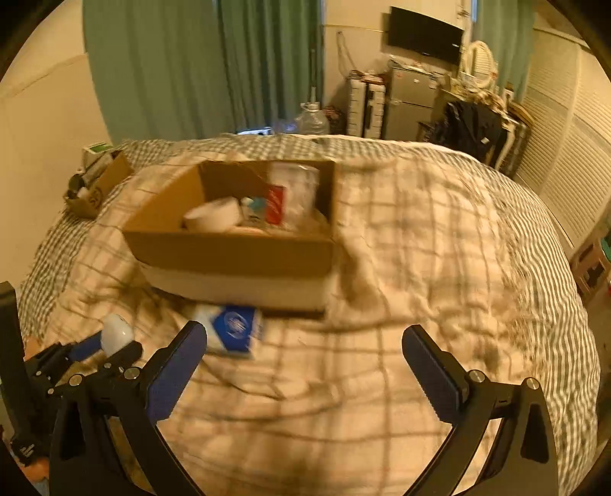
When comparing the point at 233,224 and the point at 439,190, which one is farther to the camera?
the point at 439,190

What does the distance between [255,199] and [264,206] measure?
2.1 centimetres

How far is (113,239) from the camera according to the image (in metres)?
0.310

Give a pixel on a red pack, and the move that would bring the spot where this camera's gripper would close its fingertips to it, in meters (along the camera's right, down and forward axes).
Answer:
(276, 204), offset (-0.036, -0.099, 0.150)

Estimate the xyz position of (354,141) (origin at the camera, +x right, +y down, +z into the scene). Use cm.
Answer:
(12.4, -28.7, 53.1)

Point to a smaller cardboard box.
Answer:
(98, 187)

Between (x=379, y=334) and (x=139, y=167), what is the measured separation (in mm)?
751

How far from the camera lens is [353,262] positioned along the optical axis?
0.288 metres

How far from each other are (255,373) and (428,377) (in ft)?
0.569

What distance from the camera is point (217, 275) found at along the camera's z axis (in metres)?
0.202

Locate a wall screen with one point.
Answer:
(425, 34)

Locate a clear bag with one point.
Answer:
(296, 189)

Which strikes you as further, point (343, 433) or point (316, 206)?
point (316, 206)

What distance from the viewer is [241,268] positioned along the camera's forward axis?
0.194m

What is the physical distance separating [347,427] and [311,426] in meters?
0.029

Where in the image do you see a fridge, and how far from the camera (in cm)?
(409,103), 149.2 cm

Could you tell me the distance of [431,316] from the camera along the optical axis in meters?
0.258

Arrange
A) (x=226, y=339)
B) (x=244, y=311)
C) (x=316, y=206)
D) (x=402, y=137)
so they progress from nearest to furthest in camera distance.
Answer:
(x=226, y=339), (x=244, y=311), (x=316, y=206), (x=402, y=137)

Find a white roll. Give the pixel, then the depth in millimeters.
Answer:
(214, 218), 283 millimeters

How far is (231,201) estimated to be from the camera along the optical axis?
0.299m

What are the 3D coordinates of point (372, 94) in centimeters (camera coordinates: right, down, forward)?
(51.7, -125.2, 145.3)

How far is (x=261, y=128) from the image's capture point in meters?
2.150

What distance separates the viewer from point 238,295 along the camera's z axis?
0.217 metres
